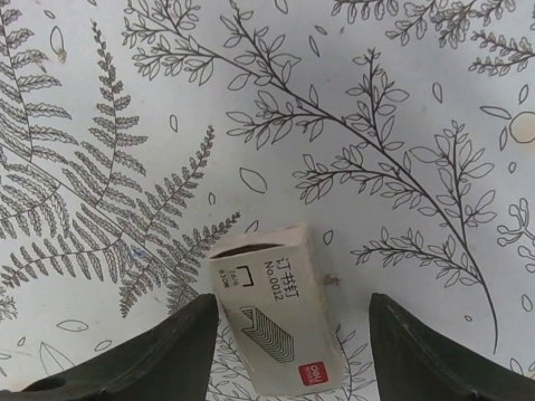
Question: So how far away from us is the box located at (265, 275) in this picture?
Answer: 5.1 in

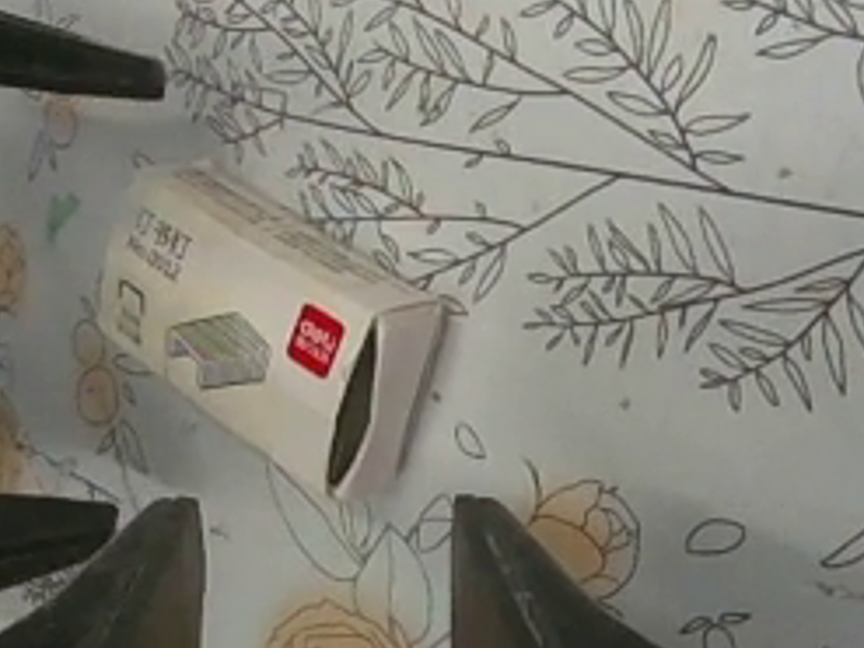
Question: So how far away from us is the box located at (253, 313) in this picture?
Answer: 7.8 in

